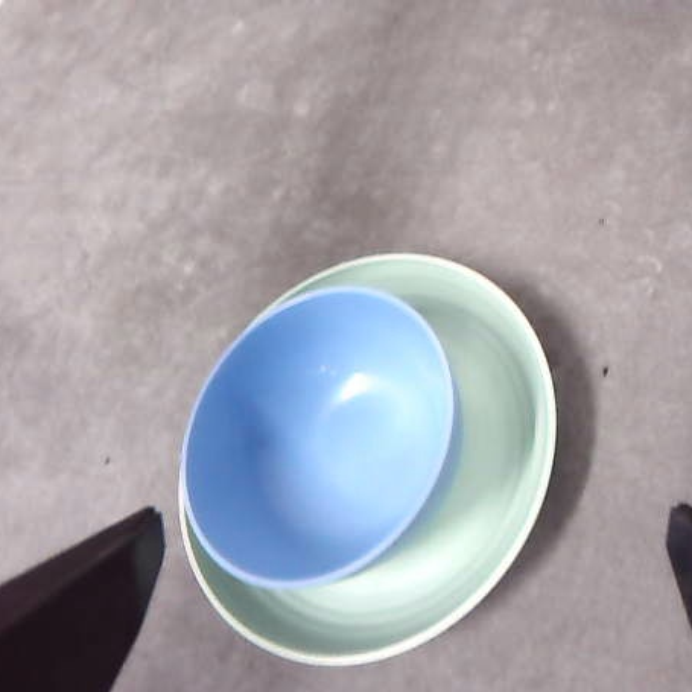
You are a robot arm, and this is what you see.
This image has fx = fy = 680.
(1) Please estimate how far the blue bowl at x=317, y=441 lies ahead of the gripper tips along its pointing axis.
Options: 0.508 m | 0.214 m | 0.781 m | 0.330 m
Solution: 0.214 m
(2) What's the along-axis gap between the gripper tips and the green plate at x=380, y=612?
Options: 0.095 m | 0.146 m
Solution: 0.146 m
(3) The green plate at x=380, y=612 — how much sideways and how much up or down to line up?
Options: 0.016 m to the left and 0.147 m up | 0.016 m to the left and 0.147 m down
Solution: 0.016 m to the left and 0.147 m down
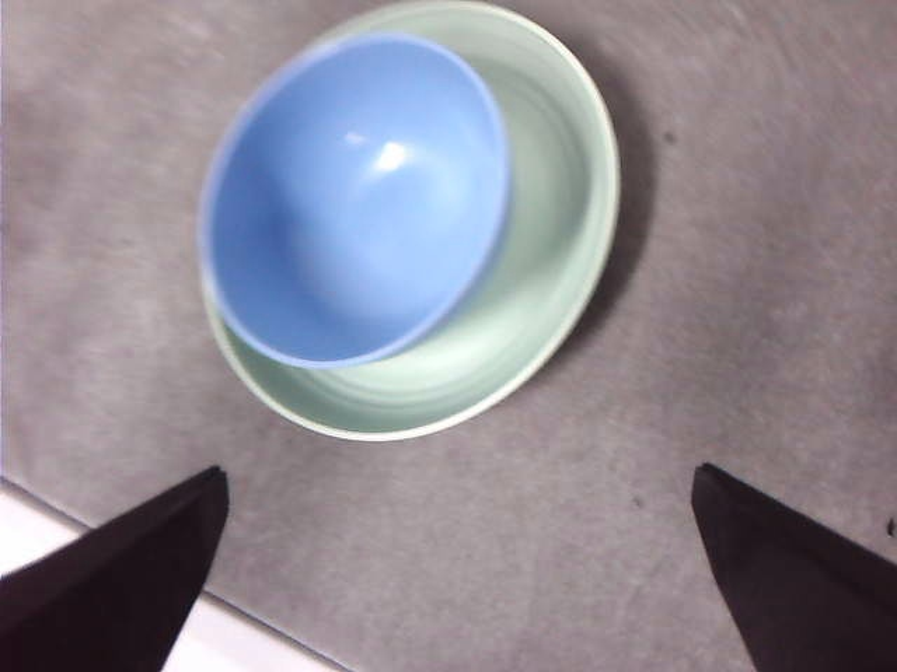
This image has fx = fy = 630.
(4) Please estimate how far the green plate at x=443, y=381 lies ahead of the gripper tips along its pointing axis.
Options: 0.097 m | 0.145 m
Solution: 0.145 m
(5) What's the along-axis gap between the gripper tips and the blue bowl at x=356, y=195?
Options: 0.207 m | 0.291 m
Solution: 0.207 m
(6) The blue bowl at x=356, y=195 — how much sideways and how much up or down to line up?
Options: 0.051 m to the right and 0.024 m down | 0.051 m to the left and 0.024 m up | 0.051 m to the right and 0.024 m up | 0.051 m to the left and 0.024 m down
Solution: 0.051 m to the left and 0.024 m up
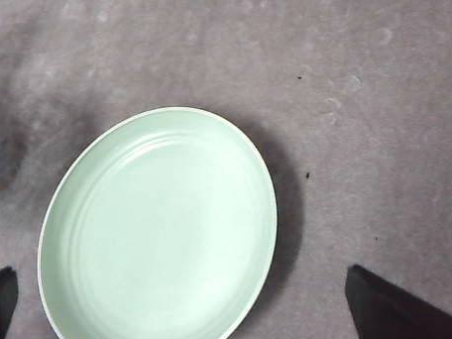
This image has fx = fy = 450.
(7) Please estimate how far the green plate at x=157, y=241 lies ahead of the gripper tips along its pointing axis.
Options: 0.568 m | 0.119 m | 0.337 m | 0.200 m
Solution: 0.200 m
